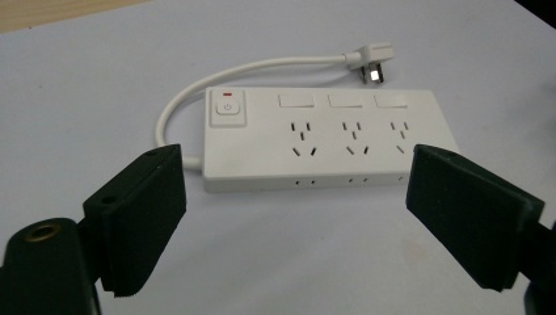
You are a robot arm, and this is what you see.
**A graduated filter darkens the photo progressively toward its bottom edge. Which of the white power strip or the plug gets darkened more?**
the white power strip

**If the robot shifts sideways to the camera's left, does it go toward or away from the plug?**
away from

**In a 1x2 grid whose cells are indexed by decreasing x, which cell contains the plug, column 1 or column 0?**
column 0

